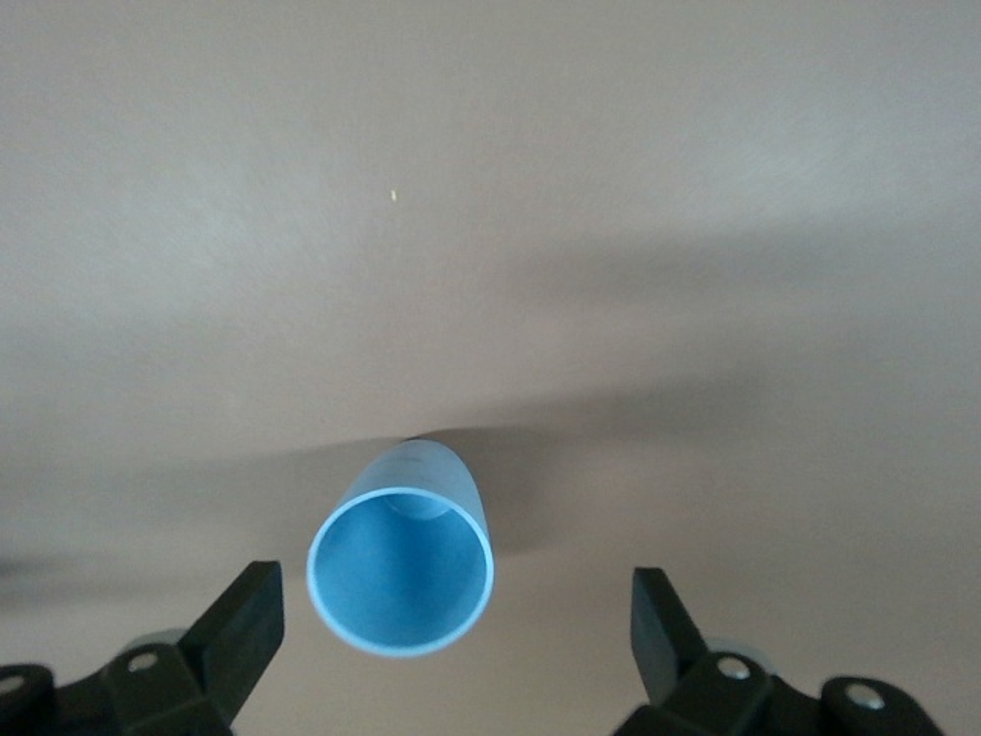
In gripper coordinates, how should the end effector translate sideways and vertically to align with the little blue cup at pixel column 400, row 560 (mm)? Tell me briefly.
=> Shift 41 mm to the left and 51 mm down.
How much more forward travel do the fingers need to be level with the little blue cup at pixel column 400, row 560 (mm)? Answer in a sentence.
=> Measured along the approach axis, the fingertips are short of the little blue cup at pixel column 400, row 560 by 151 mm.
